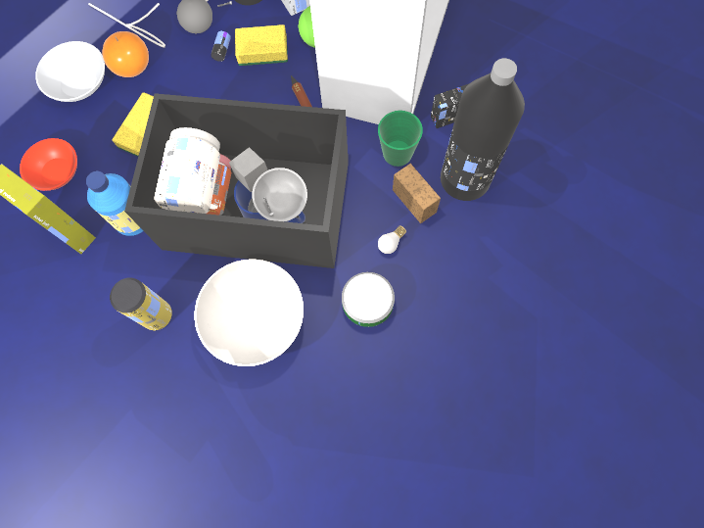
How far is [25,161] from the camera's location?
105.4 cm

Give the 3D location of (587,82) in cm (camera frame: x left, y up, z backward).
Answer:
(-43.4, 33.3, -110.9)

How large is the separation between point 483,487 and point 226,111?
694 mm

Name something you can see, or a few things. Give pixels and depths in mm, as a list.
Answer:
- bottle (112, 201): 926 mm
- ball (194, 15): 1105 mm
- bowl (279, 194): 930 mm

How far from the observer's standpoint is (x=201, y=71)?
3.725 feet

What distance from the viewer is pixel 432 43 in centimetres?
112.3

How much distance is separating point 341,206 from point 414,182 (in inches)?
5.12

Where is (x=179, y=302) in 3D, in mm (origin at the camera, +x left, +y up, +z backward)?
(289, -64, -995)

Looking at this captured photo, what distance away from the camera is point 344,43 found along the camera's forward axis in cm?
90.4

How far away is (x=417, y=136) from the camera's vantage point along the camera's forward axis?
3.338 feet

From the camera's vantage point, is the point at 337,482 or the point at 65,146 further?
the point at 65,146

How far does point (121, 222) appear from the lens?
97.9 centimetres

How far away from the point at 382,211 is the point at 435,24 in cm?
38.8

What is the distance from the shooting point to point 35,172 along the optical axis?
1065 mm

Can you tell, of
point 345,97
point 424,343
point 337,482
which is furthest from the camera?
point 345,97

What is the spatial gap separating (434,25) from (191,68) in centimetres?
47.0

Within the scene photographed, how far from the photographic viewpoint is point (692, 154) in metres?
1.060

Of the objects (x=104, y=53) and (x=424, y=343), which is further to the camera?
(x=104, y=53)
